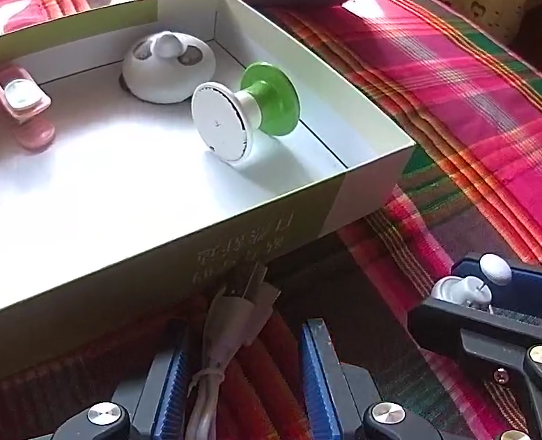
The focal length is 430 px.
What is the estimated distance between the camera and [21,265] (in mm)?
129

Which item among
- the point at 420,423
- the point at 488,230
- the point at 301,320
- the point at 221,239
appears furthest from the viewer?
the point at 488,230

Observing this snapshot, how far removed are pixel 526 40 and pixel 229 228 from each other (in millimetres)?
1015

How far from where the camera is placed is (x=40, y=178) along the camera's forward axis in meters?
0.153

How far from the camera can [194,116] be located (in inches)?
6.71

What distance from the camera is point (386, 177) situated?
0.490 feet

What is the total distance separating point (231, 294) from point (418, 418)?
0.069 metres

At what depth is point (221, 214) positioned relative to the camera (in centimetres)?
15.6

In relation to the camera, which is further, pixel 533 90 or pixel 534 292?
pixel 533 90

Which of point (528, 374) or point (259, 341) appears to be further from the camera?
point (259, 341)

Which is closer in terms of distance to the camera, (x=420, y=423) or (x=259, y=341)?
(x=420, y=423)

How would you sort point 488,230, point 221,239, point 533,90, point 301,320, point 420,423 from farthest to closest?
point 533,90 → point 488,230 → point 301,320 → point 221,239 → point 420,423

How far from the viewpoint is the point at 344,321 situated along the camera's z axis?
139 mm

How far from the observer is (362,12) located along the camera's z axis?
309 millimetres

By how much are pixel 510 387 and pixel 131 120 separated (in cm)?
17.8

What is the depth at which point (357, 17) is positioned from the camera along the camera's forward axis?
0.300 metres

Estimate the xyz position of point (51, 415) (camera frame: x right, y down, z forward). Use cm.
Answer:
(-6.3, 5.7, 10.3)

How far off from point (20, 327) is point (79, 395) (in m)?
0.030

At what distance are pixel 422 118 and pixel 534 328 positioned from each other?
5.84 inches

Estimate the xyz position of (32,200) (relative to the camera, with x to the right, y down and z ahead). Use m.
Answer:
(-0.091, -0.007, 0.146)

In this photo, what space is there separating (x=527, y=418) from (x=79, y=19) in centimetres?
23.5

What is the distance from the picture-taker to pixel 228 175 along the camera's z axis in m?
0.169

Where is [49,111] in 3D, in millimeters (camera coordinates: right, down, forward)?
(-103, -52, 177)
